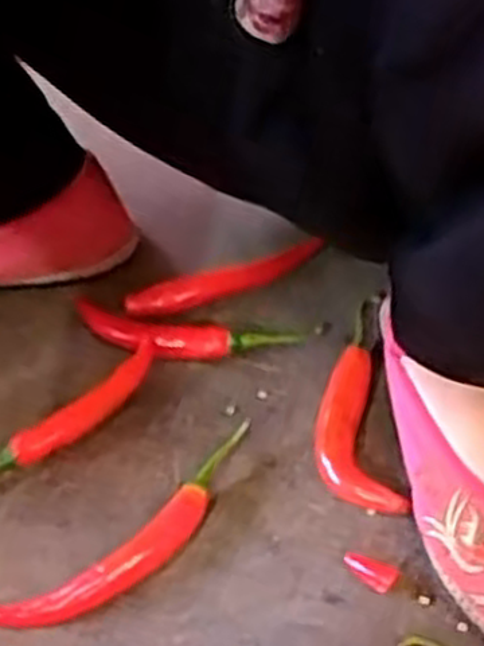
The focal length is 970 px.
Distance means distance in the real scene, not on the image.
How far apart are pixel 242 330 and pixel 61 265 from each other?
4.51 inches

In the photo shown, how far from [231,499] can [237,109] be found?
180mm

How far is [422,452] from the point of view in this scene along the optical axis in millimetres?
431

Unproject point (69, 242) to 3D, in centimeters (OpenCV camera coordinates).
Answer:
(-9.6, -4.3, 57.2)

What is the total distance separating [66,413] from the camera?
0.49 m

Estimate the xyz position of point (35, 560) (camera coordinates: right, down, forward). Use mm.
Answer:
(-93, 107, 438)

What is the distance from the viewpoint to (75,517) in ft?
1.49

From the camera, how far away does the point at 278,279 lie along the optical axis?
563mm

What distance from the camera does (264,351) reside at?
528 millimetres

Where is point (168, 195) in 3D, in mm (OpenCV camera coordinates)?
(-42, -73, 596)

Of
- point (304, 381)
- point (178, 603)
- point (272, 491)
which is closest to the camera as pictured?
point (178, 603)

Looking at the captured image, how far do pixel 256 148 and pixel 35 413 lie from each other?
6.82 inches

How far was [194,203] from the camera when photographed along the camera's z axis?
0.60 metres

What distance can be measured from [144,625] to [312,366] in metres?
0.17

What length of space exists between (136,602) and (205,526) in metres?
0.05

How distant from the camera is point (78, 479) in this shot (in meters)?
0.47

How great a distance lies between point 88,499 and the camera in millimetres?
463

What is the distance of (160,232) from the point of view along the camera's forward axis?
1.950ft

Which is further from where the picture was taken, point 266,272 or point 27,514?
point 266,272

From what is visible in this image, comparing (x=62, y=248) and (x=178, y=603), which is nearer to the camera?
(x=178, y=603)

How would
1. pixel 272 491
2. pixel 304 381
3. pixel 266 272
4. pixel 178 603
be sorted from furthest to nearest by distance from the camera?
pixel 266 272 → pixel 304 381 → pixel 272 491 → pixel 178 603

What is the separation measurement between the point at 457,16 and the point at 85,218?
38.9 cm

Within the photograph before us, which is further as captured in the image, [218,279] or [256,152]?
[218,279]
